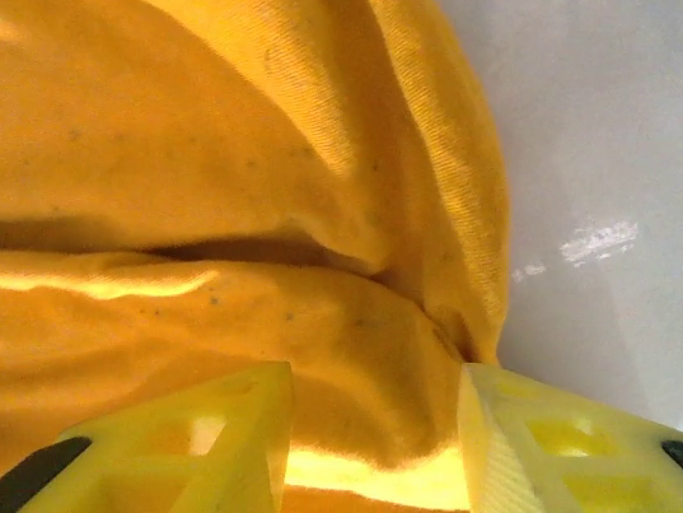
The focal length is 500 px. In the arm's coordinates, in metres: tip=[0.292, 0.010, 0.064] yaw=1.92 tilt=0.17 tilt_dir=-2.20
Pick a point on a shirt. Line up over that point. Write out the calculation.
Shirt: at (219, 155)
Going straight down, the gripper lands at: (388, 295)
Gap right in the image ≈ -0.047 m
Gap up in the image ≈ 0.033 m
Image right, in the arm's axes = (cos(yaw), sin(yaw)) = (cos(1.92), sin(1.92)) = (-0.342, 0.940)
Image up, in the arm's axes = (-sin(yaw), cos(yaw)) = (-0.940, -0.342)
Move = gap right · image right + gap up · image up = -0.047 · (-0.342, 0.940) + 0.033 · (-0.940, -0.342) = (-0.015, -0.055) m
Target = tip + move = (0.292, 0.010) + (-0.015, -0.055) = (0.277, -0.045) m
Distance to move = √((-0.015)² + (-0.055)²) = 0.057 m
Lined up before moving (within 0.02 m)? 0.057 ≥ 0.02, so no
